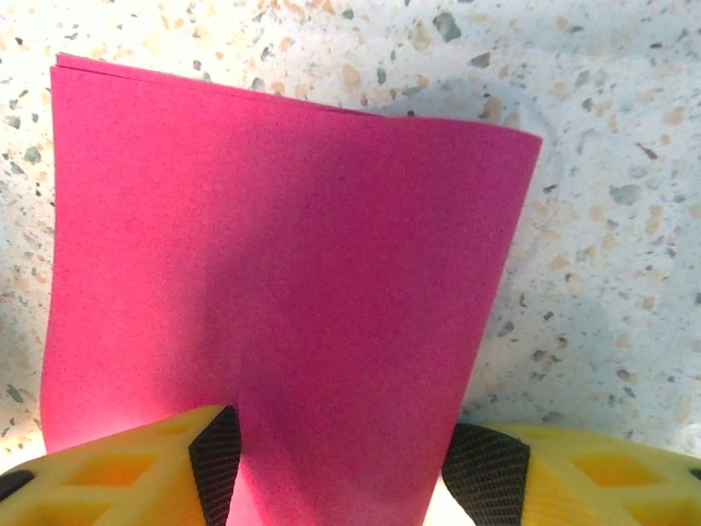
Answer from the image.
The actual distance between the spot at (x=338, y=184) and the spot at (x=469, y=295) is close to 1.1 inches.
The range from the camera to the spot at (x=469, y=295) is 2.8 inches.
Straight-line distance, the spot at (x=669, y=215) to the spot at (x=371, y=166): 2.0 inches.
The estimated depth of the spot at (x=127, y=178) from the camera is 3.2 inches.
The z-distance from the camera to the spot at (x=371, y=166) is 2.8 inches.
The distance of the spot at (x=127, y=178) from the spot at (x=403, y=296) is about 2.2 inches.
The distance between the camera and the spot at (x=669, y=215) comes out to 2.8 inches.
